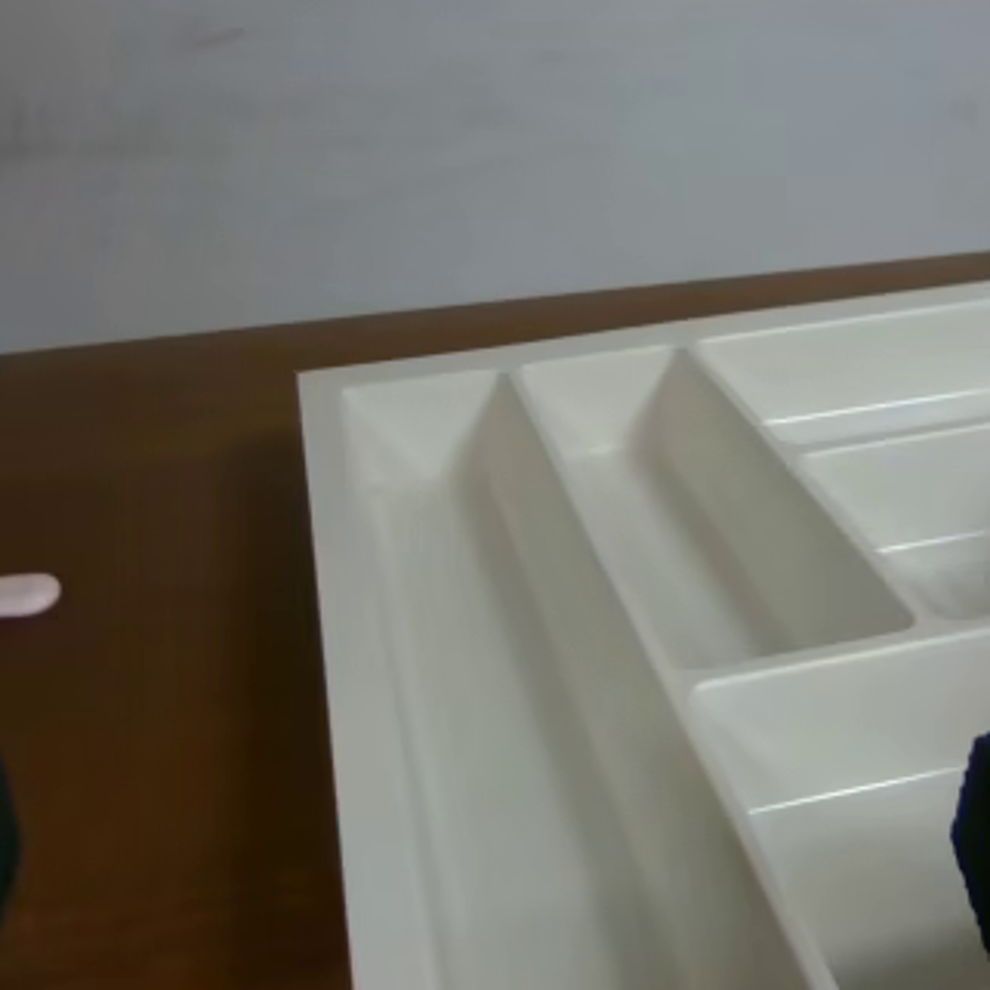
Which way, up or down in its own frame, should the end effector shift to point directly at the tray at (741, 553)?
down

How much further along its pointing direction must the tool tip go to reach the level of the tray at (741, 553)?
roughly 25.3 centimetres

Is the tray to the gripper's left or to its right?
right

